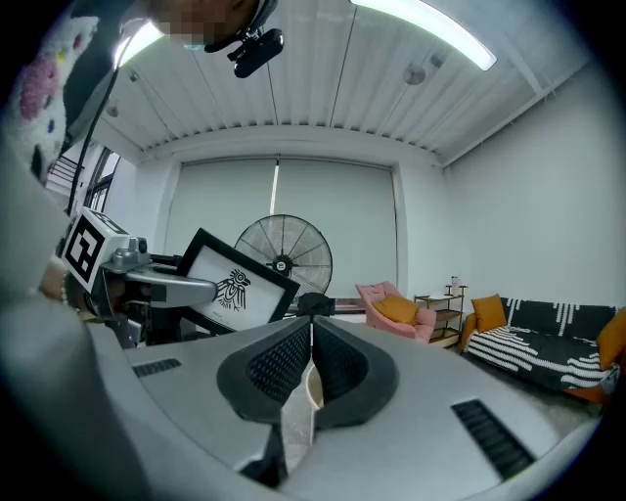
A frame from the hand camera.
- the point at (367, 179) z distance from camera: 1.93 m.
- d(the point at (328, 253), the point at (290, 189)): 1.16 m.
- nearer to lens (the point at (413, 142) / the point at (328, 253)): The point at (328, 253).
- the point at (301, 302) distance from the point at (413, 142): 2.69 m.
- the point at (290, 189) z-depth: 1.83 m.
